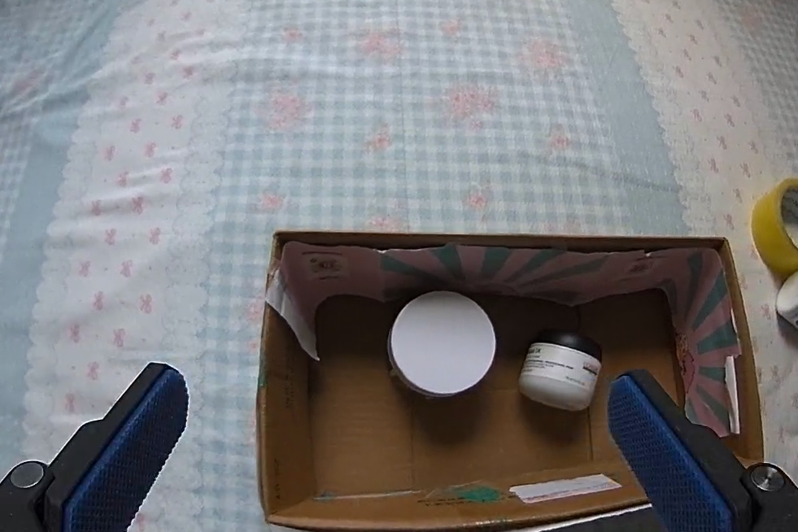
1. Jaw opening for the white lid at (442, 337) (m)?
Around 0.071 m
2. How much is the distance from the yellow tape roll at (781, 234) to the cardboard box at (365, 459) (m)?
Around 0.423 m
